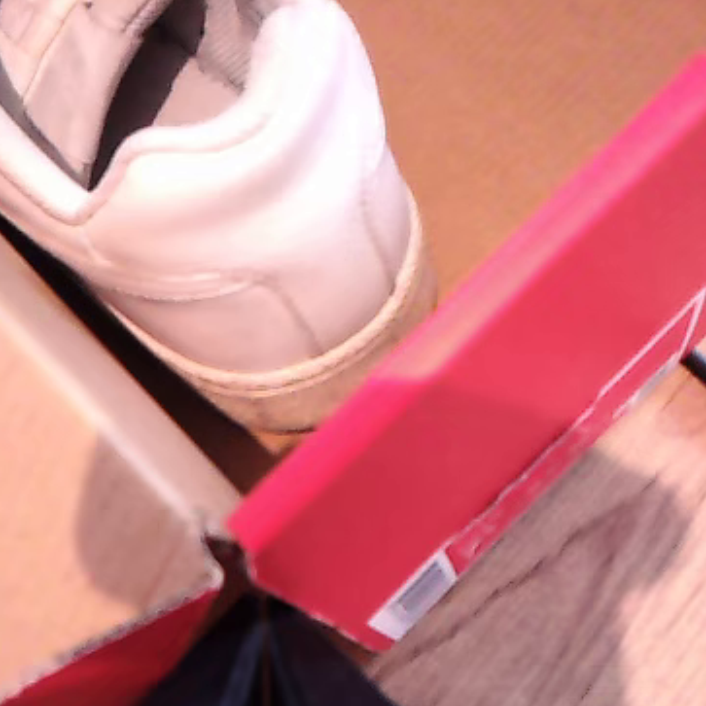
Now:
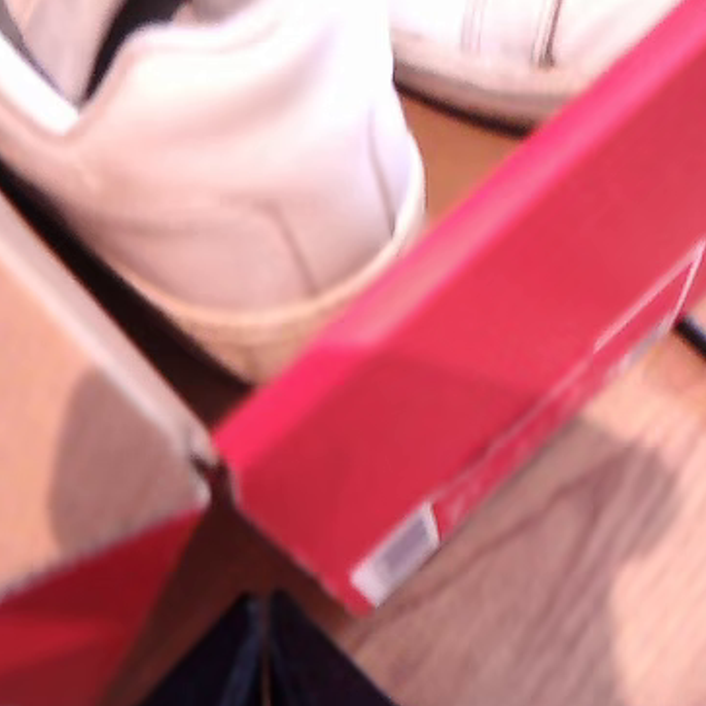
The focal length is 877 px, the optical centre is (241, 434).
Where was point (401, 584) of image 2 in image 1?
[418, 619]
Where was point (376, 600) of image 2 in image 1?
[393, 635]
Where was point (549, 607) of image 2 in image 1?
[563, 650]
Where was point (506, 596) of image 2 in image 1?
[520, 638]
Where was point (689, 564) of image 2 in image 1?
[703, 609]
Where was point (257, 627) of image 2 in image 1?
on the gripper
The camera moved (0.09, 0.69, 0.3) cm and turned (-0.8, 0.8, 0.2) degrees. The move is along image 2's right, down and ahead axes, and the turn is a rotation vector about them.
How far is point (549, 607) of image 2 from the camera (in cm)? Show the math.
In image 1: (563, 650)
Lens distortion: small
Without the rotation = (563, 650) rotated by (0.8, -0.8, -0.2) degrees = (549, 635)
Parallax in y = 635 - 607 = 28 px
Pixels from centre = 635 - 434 = 201 px
Depth = (focal length * move down - pixels from centre * move ahead) / parallax = (877 * 0.69 - 201 * 0.3) / 28 = (605.13 - 60.3) / 28 = 544.83 / 28 = 19.5 cm
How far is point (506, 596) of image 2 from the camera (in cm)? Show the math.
In image 1: (520, 638)
Lens distortion: small
Without the rotation = (520, 638) rotated by (0.8, -0.8, -0.2) degrees = (506, 623)
Parallax in y = 623 - 596 = 27 px
Pixels from centre = 623 - 434 = 189 px
Depth = (focal length * move down - pixels from centre * move ahead) / parallax = (877 * 0.69 - 189 * 0.3) / 27 = (605.13 - 56.7) / 27 = 548.43 / 27 = 20.3 cm
